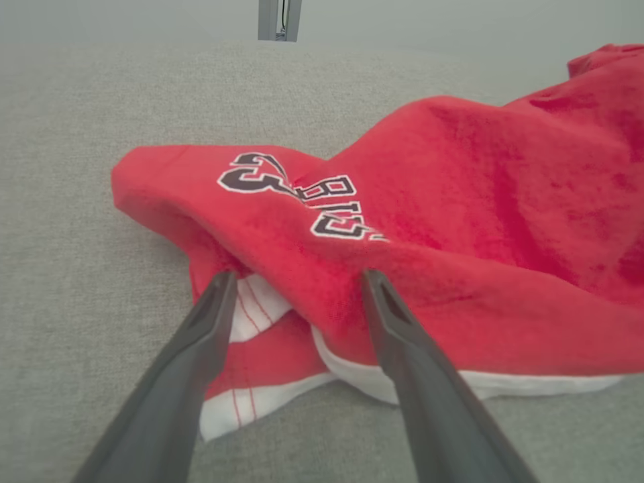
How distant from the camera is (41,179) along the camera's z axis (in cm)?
15.0

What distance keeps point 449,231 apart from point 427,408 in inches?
3.60

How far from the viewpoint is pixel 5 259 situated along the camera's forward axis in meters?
0.123

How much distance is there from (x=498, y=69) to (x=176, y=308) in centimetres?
39.9

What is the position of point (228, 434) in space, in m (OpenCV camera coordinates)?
(-0.031, 0.065, 0.105)

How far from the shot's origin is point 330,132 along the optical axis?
0.213 meters

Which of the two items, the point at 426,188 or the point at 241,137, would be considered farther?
the point at 241,137

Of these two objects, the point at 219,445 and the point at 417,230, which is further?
the point at 417,230

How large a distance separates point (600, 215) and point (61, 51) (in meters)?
0.357

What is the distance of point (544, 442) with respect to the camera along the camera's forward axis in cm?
12.5

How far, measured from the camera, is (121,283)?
0.126 meters

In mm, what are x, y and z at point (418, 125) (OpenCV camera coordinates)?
(44, -53, 154)

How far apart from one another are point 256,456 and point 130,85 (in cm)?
23.4

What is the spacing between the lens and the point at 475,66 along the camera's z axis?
1.156 feet

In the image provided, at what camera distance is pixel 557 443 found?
12.6 cm

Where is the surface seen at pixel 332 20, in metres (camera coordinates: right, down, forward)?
(0.018, -0.382, 0.576)

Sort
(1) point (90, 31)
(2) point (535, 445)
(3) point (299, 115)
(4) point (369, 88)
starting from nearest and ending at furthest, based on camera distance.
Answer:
(2) point (535, 445)
(3) point (299, 115)
(4) point (369, 88)
(1) point (90, 31)

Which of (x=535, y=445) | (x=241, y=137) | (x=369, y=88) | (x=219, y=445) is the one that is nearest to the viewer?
(x=219, y=445)

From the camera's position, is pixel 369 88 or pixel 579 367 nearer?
pixel 579 367

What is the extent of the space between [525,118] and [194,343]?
0.160 meters

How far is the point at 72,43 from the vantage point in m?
0.250

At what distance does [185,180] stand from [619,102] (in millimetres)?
184

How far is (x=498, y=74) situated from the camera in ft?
1.150
